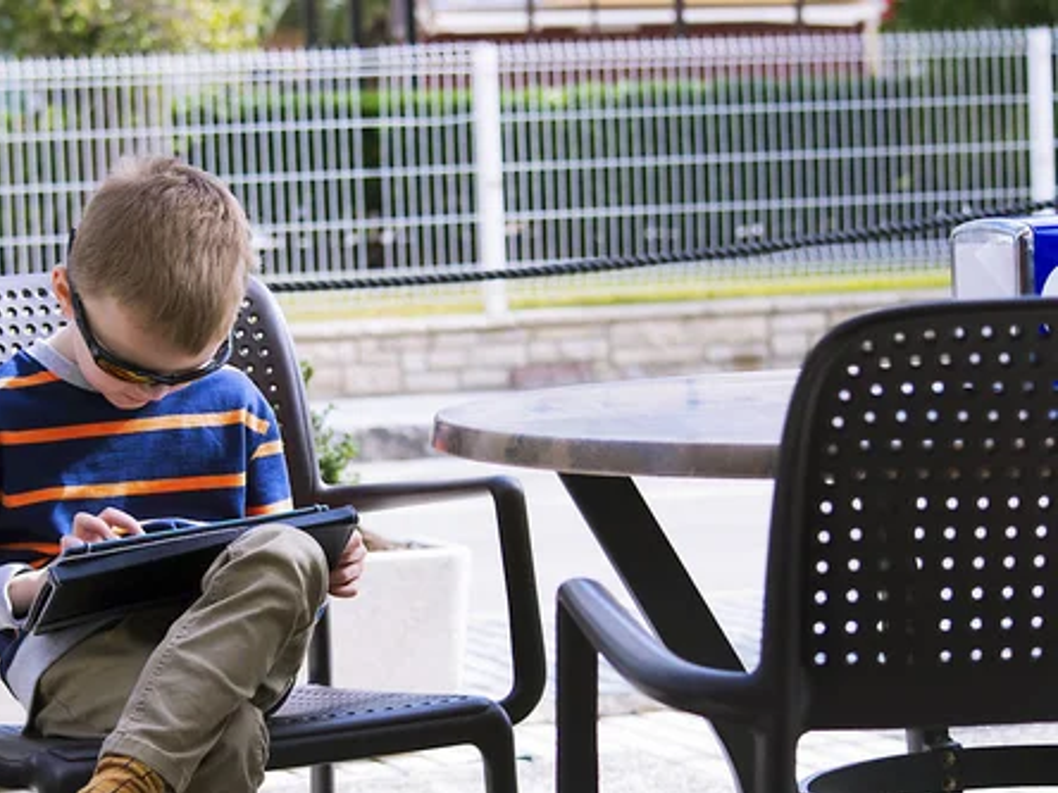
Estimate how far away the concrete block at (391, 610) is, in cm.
493.4
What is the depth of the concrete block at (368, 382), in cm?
1338.3
